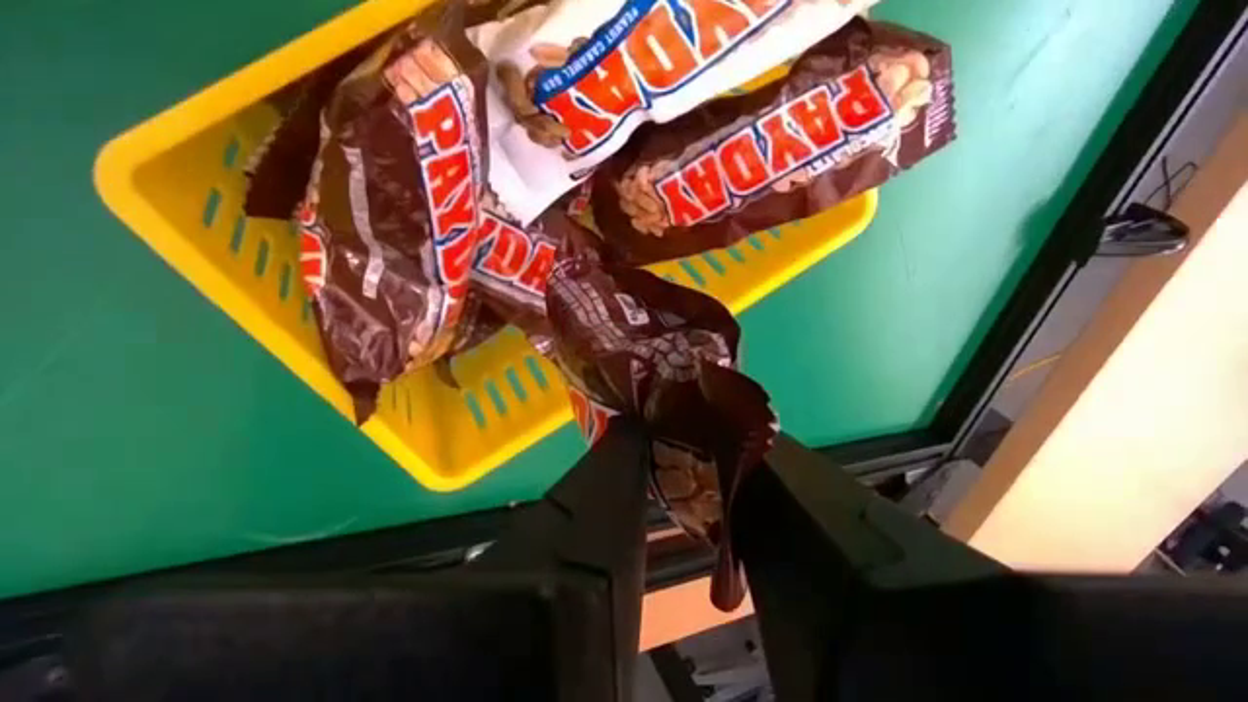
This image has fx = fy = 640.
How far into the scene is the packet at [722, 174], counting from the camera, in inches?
Estimated at 5.8 in.
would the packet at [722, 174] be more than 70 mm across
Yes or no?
No
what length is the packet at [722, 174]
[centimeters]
It comes to about 8.8 cm.
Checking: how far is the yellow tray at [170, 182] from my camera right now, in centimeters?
11.1 cm from the camera.
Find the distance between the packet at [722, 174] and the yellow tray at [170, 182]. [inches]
Estimated: 4.3 in.
